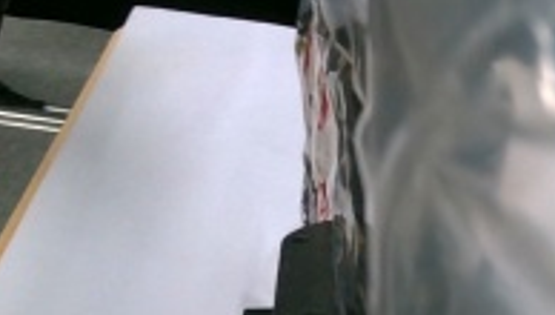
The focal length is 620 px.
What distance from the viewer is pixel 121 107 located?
1.344ft

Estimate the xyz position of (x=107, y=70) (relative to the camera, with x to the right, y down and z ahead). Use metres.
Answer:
(-0.114, -0.058, 0.441)

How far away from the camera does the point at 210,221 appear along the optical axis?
340mm

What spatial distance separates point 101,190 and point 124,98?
8.5 centimetres

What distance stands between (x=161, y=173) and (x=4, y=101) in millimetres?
1295

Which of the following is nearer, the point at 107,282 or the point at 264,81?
the point at 107,282

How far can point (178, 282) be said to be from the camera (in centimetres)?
30.7

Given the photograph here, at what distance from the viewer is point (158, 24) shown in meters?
0.491

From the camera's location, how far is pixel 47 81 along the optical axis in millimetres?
1607

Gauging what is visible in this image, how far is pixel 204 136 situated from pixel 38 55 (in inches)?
56.05

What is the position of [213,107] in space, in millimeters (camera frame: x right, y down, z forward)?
(-41, -31, 417)

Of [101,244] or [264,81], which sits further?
[264,81]

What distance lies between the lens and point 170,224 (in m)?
0.336

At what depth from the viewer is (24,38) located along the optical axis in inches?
68.22

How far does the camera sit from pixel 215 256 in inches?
12.67

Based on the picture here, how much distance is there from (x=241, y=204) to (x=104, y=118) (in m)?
0.111

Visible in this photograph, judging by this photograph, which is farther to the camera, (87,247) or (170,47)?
(170,47)

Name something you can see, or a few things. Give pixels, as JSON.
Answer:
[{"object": "bag", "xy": [524, 173]}]
